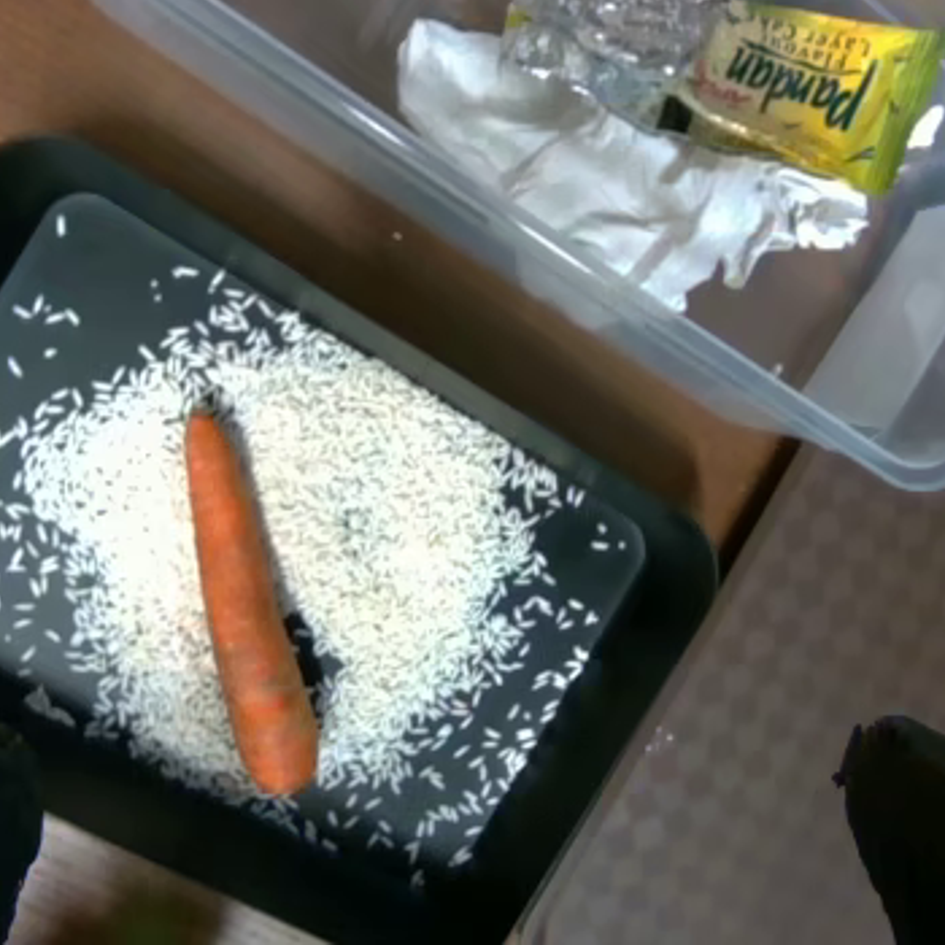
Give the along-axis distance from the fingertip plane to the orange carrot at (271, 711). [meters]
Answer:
0.155 meters more.
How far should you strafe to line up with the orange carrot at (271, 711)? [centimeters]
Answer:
That's 5.4 centimeters left.
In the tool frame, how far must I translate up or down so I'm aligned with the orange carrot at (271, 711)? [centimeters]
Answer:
The gripper should go 13.2 centimeters down.
